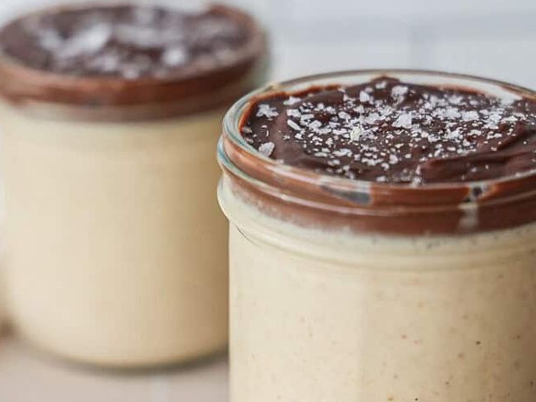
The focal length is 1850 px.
1. What depth would a depth sensor at the camera report for the dessert in jar at (117, 174) (mm)? Answer in JSON.
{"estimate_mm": 511}
2. Can you tell how far point (186, 99) is from the camera (mm)? Answer in JSON.
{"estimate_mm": 507}
3. Between point (449, 388) and point (484, 41), which is further from where the shot was taken? Answer in JSON.
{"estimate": "point (484, 41)"}
4. Distance of point (379, 156) from the lens (mm)? Answer in JSON.
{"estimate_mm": 419}
